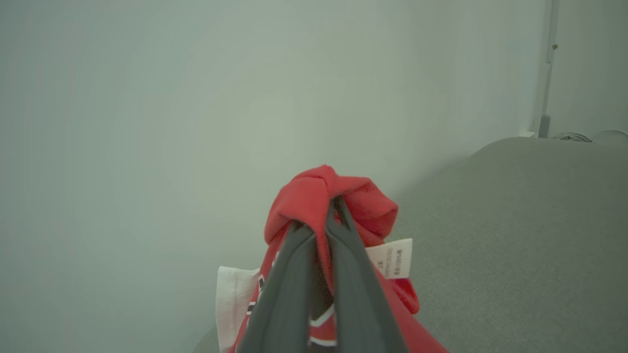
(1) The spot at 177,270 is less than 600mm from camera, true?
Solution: Yes.
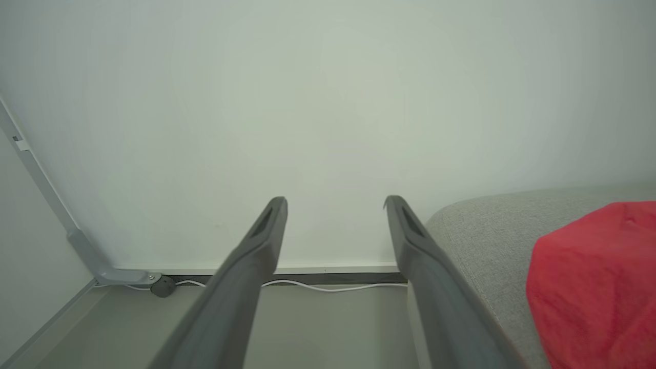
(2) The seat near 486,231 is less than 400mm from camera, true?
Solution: Yes.
